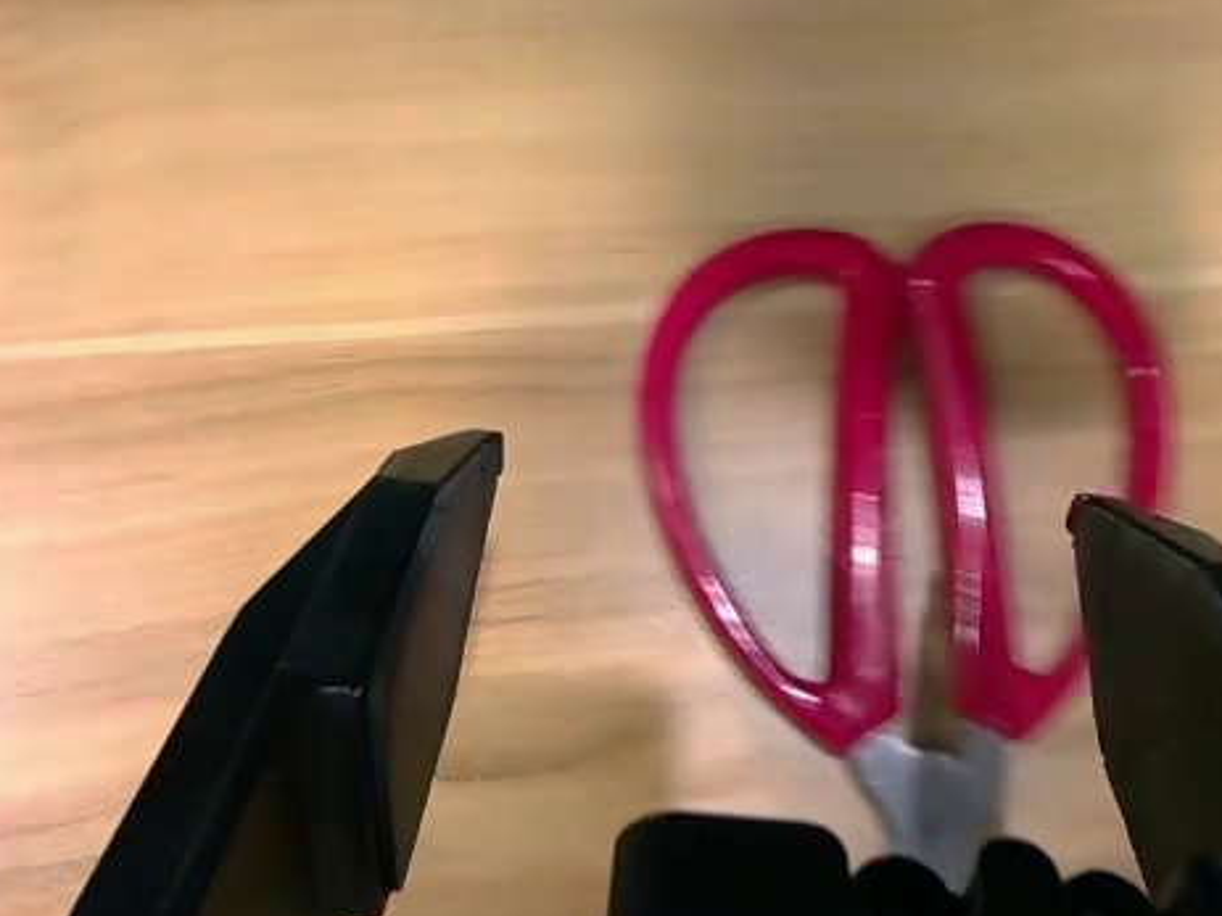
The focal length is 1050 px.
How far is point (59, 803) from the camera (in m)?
0.153
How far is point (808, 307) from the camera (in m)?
0.173
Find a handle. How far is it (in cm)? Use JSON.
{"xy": [835, 708], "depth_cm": 15.3}
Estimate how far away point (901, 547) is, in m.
0.162
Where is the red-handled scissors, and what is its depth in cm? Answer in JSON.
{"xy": [935, 801], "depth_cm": 15.2}
